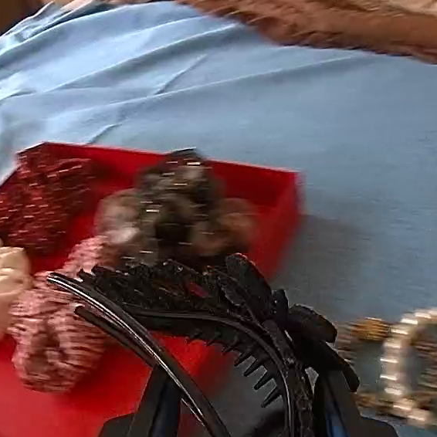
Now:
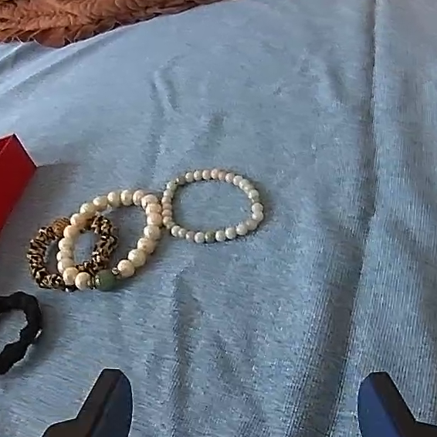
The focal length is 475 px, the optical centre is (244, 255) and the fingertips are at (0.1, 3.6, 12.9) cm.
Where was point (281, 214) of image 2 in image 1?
out of view
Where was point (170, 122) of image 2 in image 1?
out of view
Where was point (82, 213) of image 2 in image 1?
[412, 326]
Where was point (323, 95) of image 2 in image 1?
out of view
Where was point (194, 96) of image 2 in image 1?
out of view
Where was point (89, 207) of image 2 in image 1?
[420, 321]
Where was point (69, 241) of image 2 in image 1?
[400, 359]
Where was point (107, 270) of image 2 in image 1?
out of view
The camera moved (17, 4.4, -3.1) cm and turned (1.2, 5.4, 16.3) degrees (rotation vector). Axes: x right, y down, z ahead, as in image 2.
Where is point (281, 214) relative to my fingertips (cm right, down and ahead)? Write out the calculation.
Same point in image 1: out of view, so can't triangulate
Depth by eye ≈ 24.2 cm
Right of the camera = (x - centre x) * depth / focal length = (281 - 244) * 24.2 / 475 = 1.9 cm
Down from the camera = (y - centre y) * depth / focal length = (214 - 255) * 24.2 / 475 = -2.1 cm
Offset = (right, down, depth) - fingertips = (1.9, -2.1, 24.2) - (0.1, 3.6, 12.9) = (1.8, -5.7, 11.3) cm
Between the fingers? no
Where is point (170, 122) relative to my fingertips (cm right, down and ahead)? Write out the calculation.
Same point in image 1: out of view, so can't triangulate
Depth by eye ≈ 33.0 cm
Right of the camera ≈ -5.3 cm
Down from the camera ≈ -9.6 cm
Offset = (right, down, depth) - fingertips = (-5.3, -9.6, 33.0) - (0.1, 3.6, 12.9) = (-5.4, -13.2, 20.1) cm
Between the fingers? no
